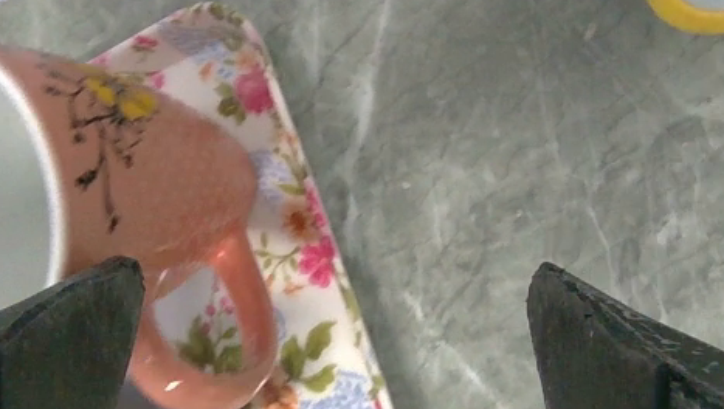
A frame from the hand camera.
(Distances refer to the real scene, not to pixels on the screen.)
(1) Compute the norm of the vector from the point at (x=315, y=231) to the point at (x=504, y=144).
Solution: 7.0 centimeters.
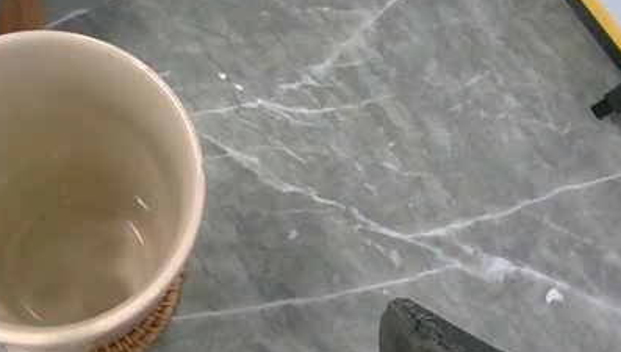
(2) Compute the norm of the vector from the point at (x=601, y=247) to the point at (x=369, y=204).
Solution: 12.9 centimeters.
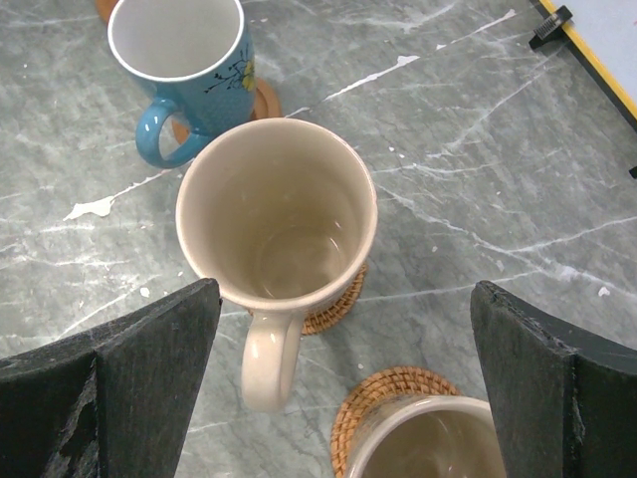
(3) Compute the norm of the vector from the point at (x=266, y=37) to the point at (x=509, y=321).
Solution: 37.2 centimeters.
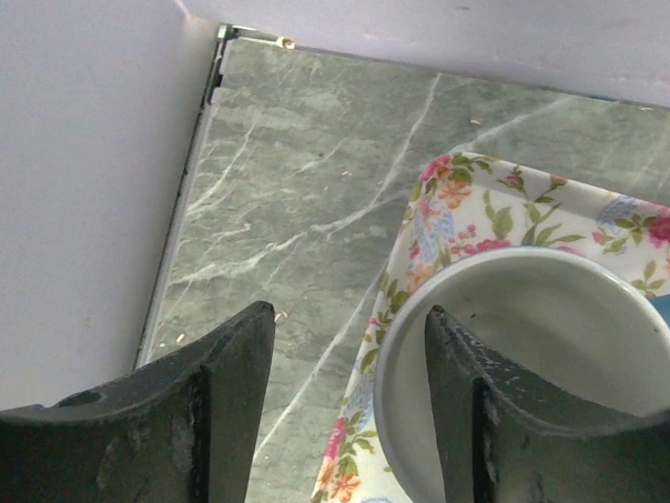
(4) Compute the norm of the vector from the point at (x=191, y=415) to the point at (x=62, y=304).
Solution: 18.0 centimeters.
